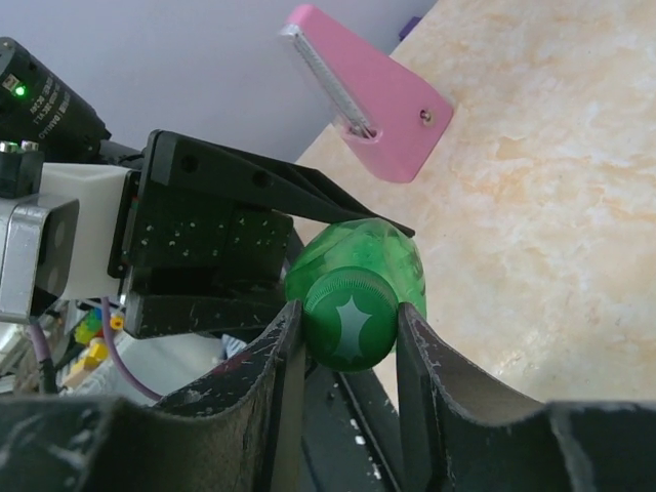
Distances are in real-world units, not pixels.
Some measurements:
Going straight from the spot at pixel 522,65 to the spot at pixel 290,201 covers 39 cm.
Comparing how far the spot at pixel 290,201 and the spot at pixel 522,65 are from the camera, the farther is the spot at pixel 522,65.
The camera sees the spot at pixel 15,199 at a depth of 16 cm.
